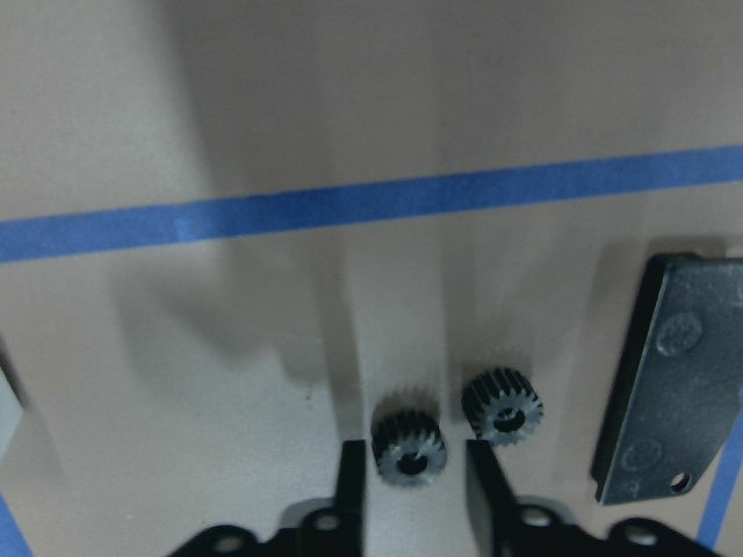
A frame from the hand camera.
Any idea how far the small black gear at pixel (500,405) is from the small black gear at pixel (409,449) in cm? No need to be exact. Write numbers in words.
Three centimetres.

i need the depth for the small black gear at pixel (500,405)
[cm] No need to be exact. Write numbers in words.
Fifteen centimetres.

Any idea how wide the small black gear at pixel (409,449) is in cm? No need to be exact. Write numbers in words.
Two centimetres.

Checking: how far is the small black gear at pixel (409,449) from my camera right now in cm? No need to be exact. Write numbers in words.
Sixteen centimetres.

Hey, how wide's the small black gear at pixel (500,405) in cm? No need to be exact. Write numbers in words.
Two centimetres.

